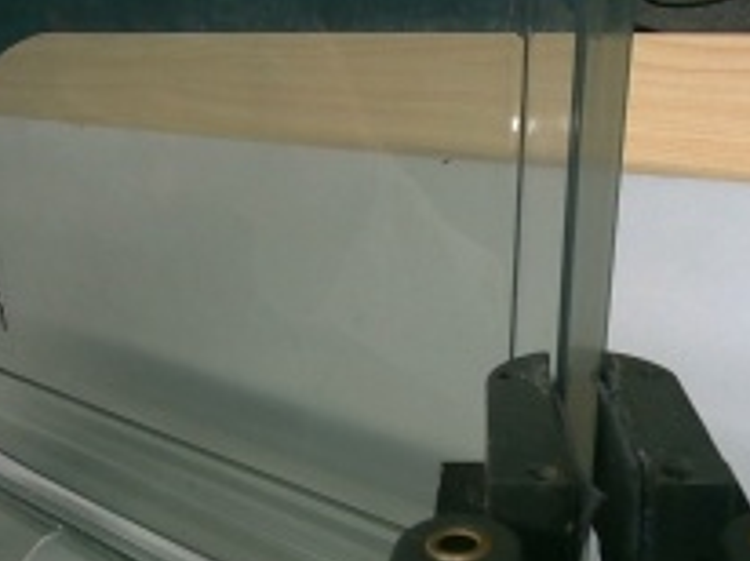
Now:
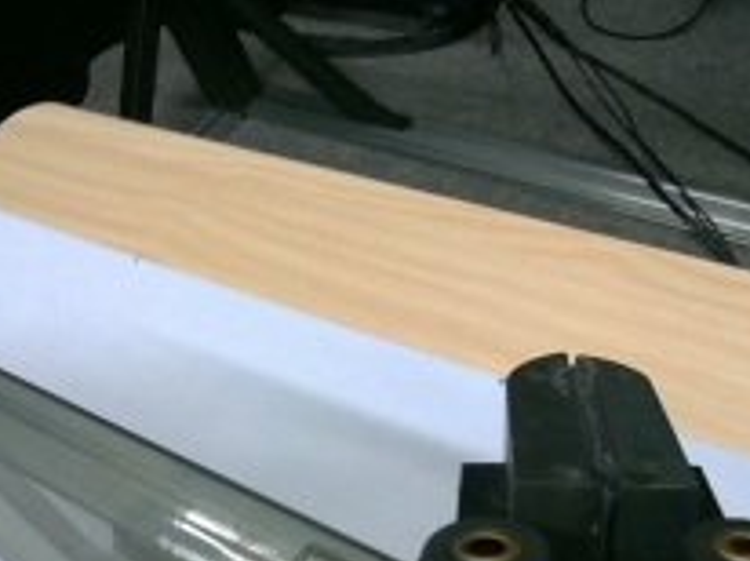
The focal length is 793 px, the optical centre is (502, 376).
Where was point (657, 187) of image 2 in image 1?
hidden
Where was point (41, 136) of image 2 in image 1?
[31, 62]
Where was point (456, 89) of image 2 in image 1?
hidden
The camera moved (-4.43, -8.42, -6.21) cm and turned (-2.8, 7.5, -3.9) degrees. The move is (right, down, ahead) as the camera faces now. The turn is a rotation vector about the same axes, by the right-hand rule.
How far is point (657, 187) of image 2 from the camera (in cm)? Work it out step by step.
In image 1: hidden, so can't triangulate
Estimated depth: about 126.8 cm
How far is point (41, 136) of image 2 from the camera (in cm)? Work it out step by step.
In image 1: (31, 62)
Lens distortion: small
Without the rotation = (31, 62) rotated by (2.8, -7.5, 3.9) degrees = (-108, -55)
Disparity in y = -55 - 136 = -191 px
Pixels from centre = -55 - 376 = -431 px
Depth = (focal length * move down - pixels from centre * move ahead) / disparity = (793 * (-8.42) - (-431) * (-6.21)) / (-191) = (-6677.06 - 2676.51) / (-191) = -9353.57 / (-191) = 49.0 cm
